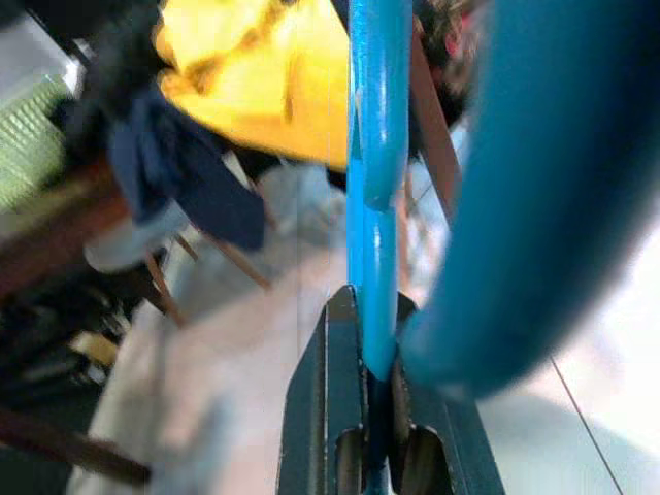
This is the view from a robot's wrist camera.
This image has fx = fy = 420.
Query: Estimate the distance between the camera and the point at (405, 32).
A: 10 centimetres
B: 17 centimetres
C: 6 centimetres
Result: C
Query: What's the depth of the point at (625, 79) in this frame? I need it in centimetres. Roughly is fine.
Result: 4 centimetres
Query: Is it more than 3.6 centimetres from the camera to the point at (468, 440)?
A: Yes
B: No
Result: A
Query: What is the direct line distance between the point at (625, 79) and the point at (470, 420)?
A: 4 centimetres
B: 5 centimetres
Result: B
Query: Compute the depth of the point at (609, 434) in camera coordinates.
A: 120 centimetres
B: 83 centimetres
C: 173 centimetres
Result: B
